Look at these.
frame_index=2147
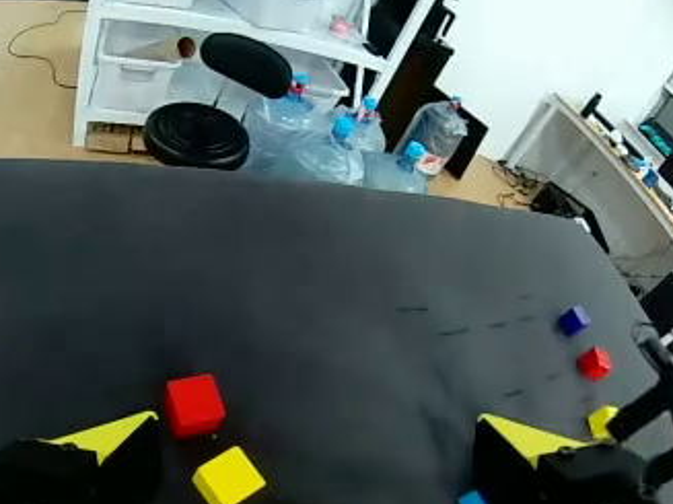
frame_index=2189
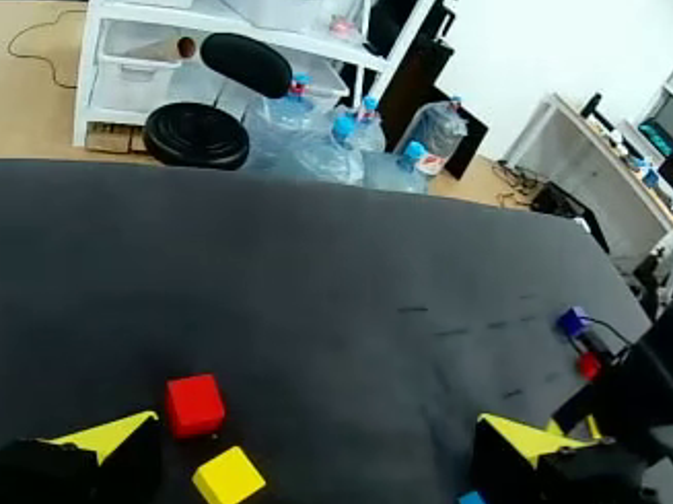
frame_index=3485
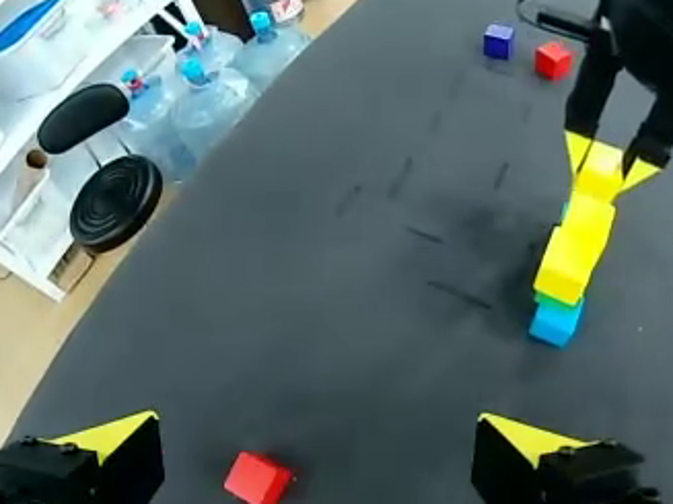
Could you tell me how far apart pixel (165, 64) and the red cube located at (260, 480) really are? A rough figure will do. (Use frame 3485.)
1.42 meters
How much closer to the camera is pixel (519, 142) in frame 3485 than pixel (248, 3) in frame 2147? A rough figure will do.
0.90 meters
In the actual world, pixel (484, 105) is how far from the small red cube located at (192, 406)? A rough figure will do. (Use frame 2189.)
2.66 meters
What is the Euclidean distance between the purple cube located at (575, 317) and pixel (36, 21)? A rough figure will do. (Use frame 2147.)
2.91 meters
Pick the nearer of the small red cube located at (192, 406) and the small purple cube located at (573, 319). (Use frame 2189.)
the small red cube
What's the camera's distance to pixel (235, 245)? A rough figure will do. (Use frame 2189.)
0.38 meters
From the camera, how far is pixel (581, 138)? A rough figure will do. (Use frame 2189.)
2.79 meters
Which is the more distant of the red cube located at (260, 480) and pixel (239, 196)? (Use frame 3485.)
pixel (239, 196)
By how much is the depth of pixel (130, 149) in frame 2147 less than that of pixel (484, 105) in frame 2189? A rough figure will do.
1.01 meters
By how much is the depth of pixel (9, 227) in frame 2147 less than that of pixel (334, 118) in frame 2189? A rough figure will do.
1.14 meters
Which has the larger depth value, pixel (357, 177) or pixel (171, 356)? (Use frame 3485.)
pixel (357, 177)
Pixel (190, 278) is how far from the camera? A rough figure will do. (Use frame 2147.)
0.34 meters
